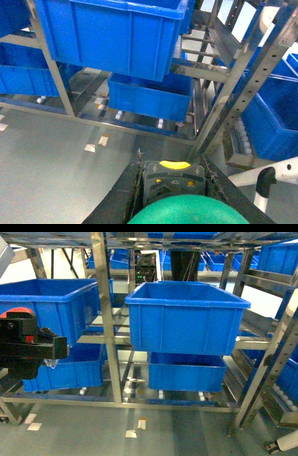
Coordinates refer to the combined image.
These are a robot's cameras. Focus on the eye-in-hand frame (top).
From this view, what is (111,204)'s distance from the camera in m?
0.06

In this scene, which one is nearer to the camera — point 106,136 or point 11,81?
point 11,81

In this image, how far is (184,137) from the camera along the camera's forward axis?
0.92 meters

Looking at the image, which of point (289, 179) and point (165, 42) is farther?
point (289, 179)

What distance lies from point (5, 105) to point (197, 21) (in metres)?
1.20

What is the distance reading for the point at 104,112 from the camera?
1296mm

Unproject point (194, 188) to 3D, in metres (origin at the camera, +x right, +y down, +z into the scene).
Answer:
(0.017, 0.029, 0.074)

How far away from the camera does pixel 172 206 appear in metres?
0.06

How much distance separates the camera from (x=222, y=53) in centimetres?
77.6

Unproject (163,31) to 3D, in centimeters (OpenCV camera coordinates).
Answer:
(2.4, -18.4, 40.1)

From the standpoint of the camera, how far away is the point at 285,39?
524mm

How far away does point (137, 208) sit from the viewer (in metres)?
0.07

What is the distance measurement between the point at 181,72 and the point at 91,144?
0.76m

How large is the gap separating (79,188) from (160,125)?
528mm

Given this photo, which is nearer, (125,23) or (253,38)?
(125,23)

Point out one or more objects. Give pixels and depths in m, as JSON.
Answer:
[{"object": "green mushroom-capped push button", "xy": [179, 212], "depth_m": 0.058}]

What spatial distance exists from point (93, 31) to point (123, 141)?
828 mm

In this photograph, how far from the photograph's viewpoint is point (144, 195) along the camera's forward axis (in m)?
0.07
